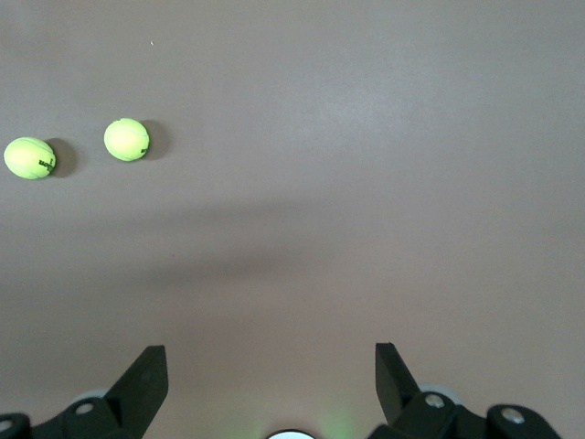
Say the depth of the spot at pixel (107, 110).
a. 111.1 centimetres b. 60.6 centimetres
b
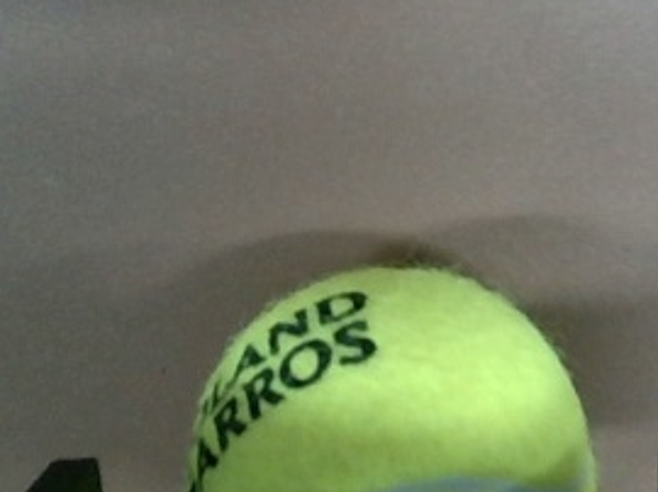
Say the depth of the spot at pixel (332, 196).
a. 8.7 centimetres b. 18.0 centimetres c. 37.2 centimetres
b
